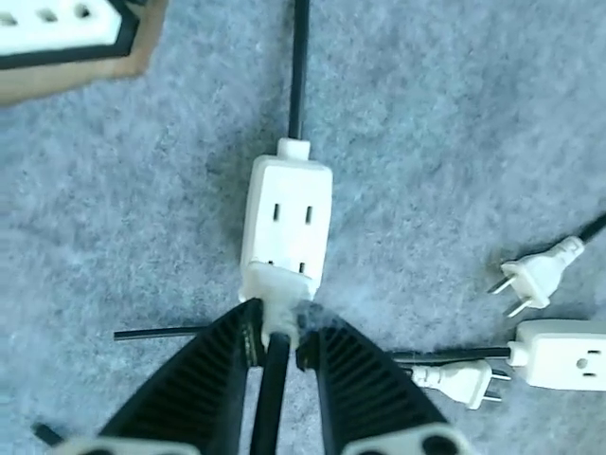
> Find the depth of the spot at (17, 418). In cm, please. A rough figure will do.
Its depth is about 17cm.
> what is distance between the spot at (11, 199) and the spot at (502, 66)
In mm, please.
Looks like 193mm.
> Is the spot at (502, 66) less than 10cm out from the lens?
no
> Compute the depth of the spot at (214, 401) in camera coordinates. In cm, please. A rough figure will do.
About 9cm from the camera.
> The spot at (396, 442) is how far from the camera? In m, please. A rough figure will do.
About 0.08m from the camera.
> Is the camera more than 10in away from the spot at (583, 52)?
no
